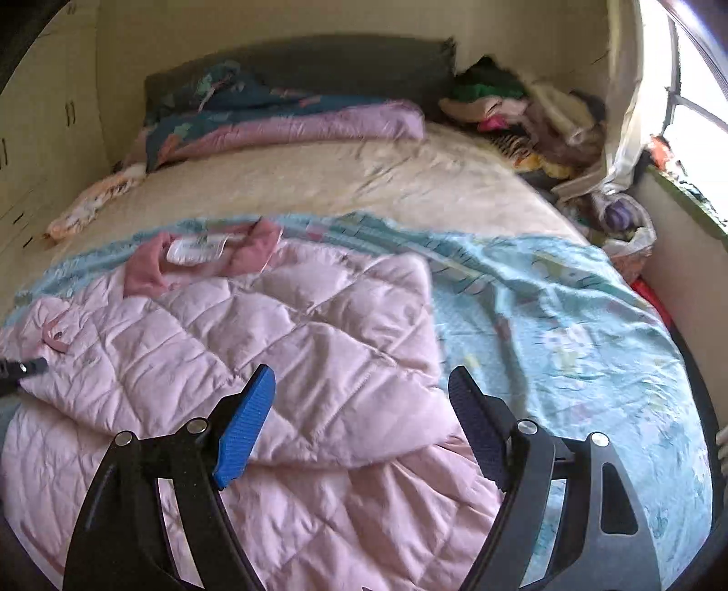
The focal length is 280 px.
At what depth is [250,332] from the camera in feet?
0.679

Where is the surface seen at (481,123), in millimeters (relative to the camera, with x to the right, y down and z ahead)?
(596, -874, 1108)

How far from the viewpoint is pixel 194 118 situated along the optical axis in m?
0.866

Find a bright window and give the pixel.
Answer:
(696, 91)

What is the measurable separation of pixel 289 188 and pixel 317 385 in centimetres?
50.3

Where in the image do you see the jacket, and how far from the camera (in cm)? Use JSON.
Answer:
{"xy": [282, 346], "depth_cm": 20.2}

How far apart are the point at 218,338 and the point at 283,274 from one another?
0.274 ft

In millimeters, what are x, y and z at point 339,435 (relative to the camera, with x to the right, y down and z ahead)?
(-13, 82, 152)

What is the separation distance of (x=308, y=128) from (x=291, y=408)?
3.318 feet

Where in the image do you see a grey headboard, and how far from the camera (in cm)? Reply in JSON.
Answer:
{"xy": [328, 64], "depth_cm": 125.3}

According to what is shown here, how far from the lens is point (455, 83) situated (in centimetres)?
130.6

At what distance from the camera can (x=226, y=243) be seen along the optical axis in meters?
0.330

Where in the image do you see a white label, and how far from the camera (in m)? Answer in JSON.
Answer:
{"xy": [196, 248], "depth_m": 0.324}

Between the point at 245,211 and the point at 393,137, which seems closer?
the point at 245,211

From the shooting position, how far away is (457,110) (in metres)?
1.252

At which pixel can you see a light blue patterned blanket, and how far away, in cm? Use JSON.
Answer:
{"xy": [569, 309], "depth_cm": 28.8}

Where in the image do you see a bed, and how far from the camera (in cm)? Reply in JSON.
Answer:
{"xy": [364, 182], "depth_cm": 58.3}

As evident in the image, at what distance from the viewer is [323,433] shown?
152mm

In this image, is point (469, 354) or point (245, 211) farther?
point (245, 211)

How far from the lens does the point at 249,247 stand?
0.308m

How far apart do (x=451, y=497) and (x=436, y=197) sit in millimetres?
524

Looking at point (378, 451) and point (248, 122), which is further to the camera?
point (248, 122)

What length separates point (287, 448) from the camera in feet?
0.480
